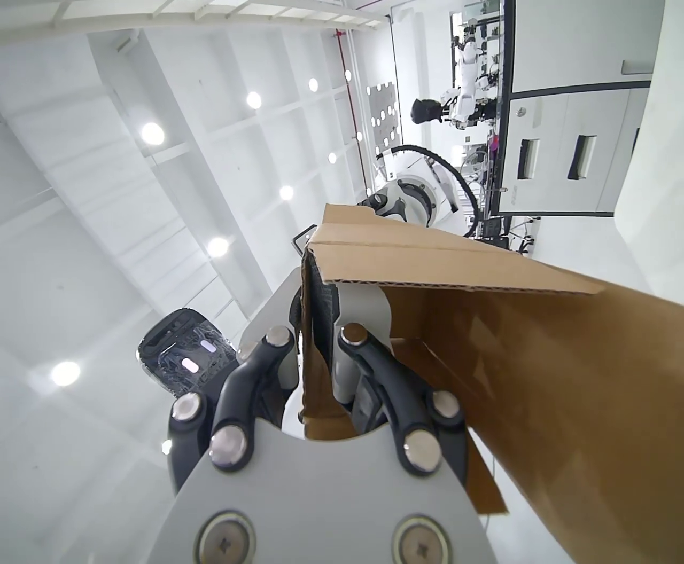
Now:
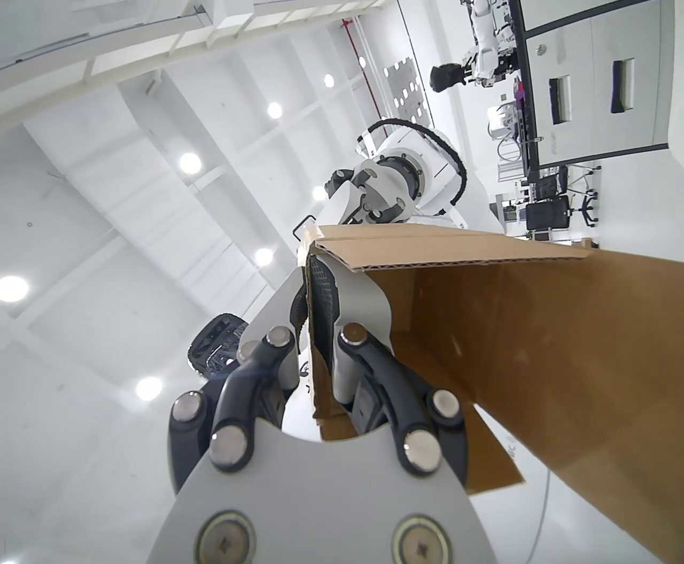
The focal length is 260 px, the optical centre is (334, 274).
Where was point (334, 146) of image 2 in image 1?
[308, 148]
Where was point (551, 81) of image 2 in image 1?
[523, 141]
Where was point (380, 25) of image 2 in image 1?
[370, 45]
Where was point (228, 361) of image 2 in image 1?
[185, 360]
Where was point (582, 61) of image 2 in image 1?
[552, 129]
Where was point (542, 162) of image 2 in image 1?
[501, 209]
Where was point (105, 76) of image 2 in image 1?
[77, 23]
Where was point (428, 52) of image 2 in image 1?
[410, 82]
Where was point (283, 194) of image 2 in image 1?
[249, 186]
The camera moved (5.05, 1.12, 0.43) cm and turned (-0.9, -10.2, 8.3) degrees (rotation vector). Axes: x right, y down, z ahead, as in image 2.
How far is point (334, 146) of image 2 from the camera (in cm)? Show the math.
Same point in image 1: (308, 148)
Lens distortion: small
With the camera's turn undone = (308, 148) rotated by (0.9, 10.2, -8.3) degrees = (336, 146)
Shift in x = 336 - 334 = 2 px, too small to triangulate
Depth by eye: about 598.0 cm
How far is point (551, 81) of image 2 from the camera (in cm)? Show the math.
Same point in image 1: (523, 141)
Lens distortion: too large to triangulate
Depth by eye: about 60.8 cm
